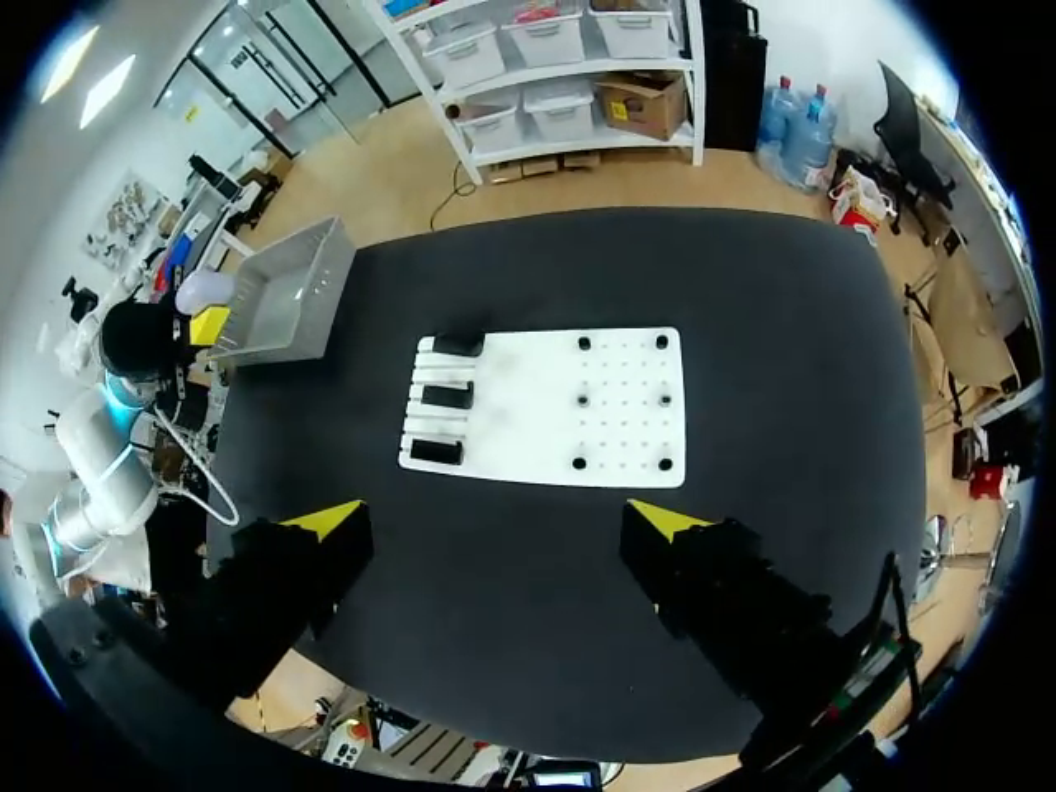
Before I do anything, I need to know how wide the board is. A rough figure will do. Tell me briefly.
159 mm

the board vs the box, which is further away
Answer in a sentence.
I think the box.

